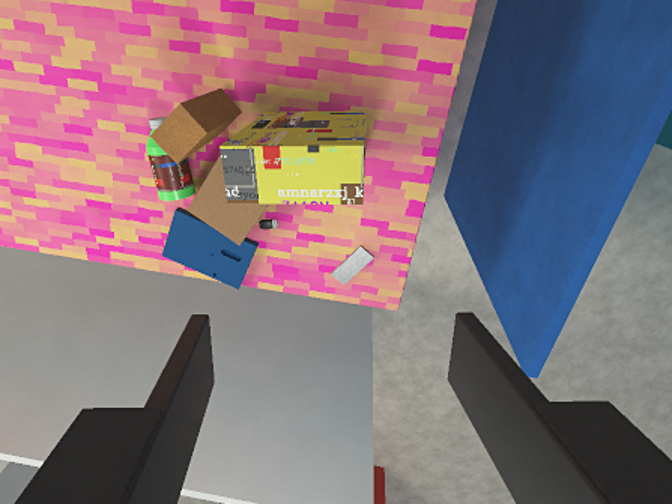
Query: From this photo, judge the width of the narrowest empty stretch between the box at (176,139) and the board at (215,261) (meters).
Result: Approximately 0.15 m.
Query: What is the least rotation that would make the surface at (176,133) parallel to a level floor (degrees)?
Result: Approximately 0 degrees.
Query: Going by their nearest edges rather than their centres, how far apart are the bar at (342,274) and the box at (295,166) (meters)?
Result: Approximately 0.16 m.
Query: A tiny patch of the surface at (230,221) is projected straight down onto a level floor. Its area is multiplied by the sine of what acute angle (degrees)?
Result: Approximately 90 degrees.
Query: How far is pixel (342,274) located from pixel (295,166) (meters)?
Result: Approximately 0.34 m.
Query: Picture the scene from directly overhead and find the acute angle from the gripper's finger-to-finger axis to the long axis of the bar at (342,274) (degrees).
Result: Approximately 50 degrees.
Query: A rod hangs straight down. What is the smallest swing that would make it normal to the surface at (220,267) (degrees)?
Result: Approximately 1 degree.
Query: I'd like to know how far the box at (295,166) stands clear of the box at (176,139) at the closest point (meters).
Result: Approximately 0.04 m.
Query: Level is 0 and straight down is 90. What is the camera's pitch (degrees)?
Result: Approximately 62 degrees.
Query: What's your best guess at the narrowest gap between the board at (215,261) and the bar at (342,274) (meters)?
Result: Approximately 0.14 m.
